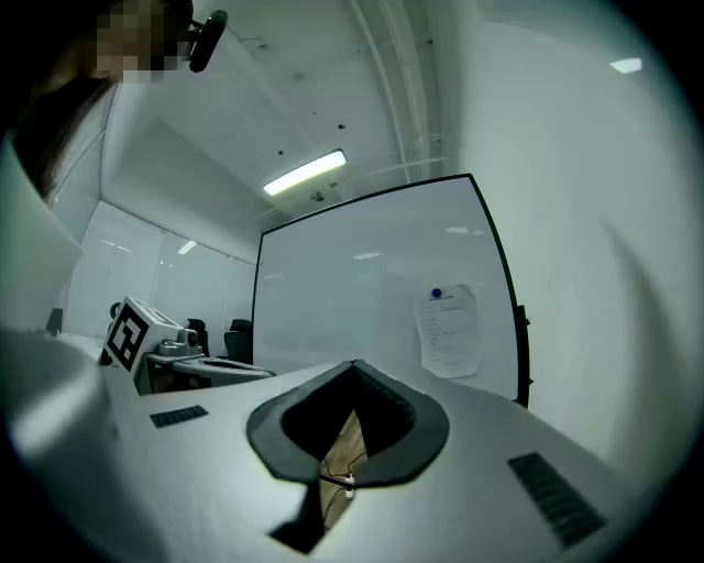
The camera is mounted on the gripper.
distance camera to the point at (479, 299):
47.2 cm
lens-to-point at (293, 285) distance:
77.7 cm
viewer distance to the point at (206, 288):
225.8 cm
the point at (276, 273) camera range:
84.5 cm
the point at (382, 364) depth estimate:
54.0 cm
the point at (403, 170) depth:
248.3 cm
